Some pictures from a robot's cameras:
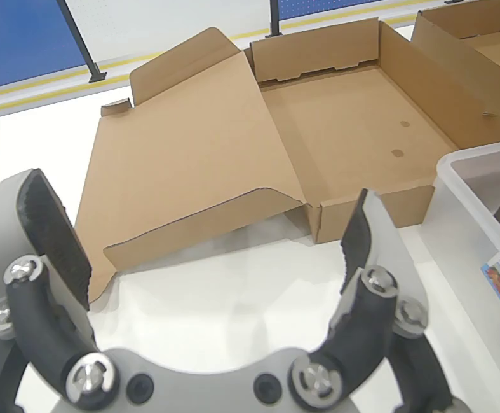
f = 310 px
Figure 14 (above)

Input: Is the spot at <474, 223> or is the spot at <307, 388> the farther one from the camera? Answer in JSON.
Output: {"value": "spot at <474, 223>"}
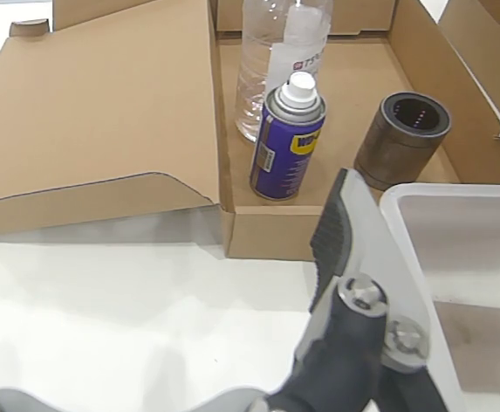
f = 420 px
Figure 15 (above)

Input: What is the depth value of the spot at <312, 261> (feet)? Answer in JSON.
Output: {"value_ft": 1.2}
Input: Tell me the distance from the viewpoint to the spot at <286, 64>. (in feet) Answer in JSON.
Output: {"value_ft": 1.1}
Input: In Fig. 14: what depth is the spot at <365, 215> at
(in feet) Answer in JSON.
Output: {"value_ft": 0.4}
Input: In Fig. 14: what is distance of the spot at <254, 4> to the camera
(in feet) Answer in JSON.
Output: {"value_ft": 7.0}
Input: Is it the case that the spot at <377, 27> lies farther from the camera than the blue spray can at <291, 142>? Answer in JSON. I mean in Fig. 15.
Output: {"value": true}
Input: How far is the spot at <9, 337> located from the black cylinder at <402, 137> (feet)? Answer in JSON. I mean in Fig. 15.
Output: {"value_ft": 1.1}
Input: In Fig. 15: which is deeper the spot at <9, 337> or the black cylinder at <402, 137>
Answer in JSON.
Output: {"value": "black cylinder at <402, 137>"}
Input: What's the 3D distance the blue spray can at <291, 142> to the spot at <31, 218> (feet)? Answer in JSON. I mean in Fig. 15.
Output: {"value_ft": 0.7}
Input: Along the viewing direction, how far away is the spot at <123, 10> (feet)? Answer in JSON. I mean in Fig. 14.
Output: {"value_ft": 6.5}
